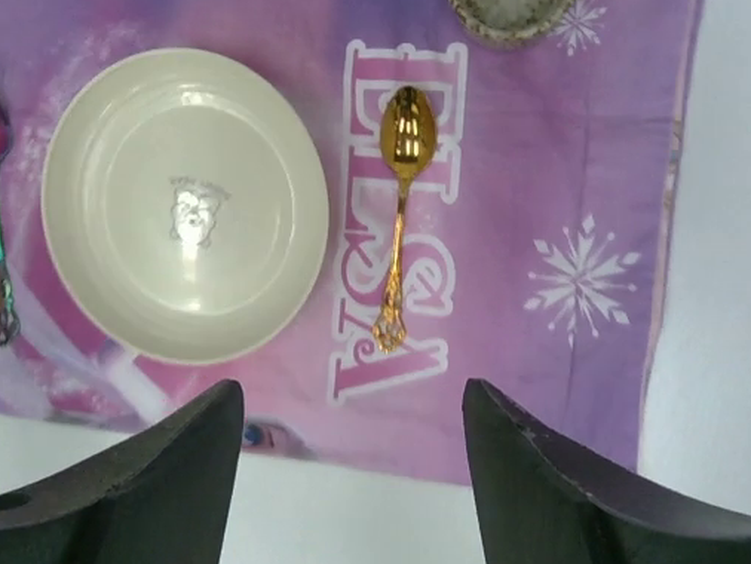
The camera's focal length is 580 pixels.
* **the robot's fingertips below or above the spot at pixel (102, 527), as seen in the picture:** above
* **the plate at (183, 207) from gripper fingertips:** 28 cm
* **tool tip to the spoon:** 23 cm
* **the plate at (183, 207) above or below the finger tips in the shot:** above
